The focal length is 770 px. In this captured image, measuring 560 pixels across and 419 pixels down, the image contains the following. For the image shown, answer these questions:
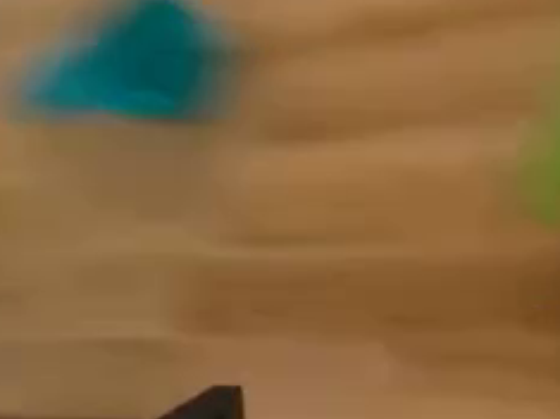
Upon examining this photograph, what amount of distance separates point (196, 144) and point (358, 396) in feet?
0.510

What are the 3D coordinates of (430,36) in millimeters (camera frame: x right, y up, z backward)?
(69, 79, -356)

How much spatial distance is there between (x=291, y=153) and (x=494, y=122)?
10.0cm

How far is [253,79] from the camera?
399mm

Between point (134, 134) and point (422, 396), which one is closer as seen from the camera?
point (422, 396)

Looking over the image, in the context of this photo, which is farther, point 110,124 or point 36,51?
point 36,51

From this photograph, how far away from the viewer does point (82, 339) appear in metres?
0.424

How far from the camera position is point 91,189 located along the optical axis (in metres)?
0.439

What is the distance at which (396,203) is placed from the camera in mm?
349

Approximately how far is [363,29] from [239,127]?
0.078 m

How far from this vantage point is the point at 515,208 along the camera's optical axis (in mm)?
322

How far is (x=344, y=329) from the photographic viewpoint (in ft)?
1.150

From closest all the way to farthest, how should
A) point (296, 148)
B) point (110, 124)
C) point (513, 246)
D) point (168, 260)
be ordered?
1. point (513, 246)
2. point (296, 148)
3. point (168, 260)
4. point (110, 124)

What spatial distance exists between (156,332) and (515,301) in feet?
0.608

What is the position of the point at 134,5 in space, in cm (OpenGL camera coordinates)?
(-7.0, 10.0, -40.5)

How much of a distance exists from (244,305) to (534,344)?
14.2 centimetres

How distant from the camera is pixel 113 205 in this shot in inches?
16.90

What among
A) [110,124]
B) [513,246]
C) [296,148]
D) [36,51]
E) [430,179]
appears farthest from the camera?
[36,51]

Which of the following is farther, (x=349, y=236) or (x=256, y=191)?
(x=256, y=191)

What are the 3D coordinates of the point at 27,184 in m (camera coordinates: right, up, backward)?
(-0.141, 0.013, -0.462)

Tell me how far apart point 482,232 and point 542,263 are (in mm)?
29

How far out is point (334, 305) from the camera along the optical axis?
1.166 ft

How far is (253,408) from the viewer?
1.201 feet
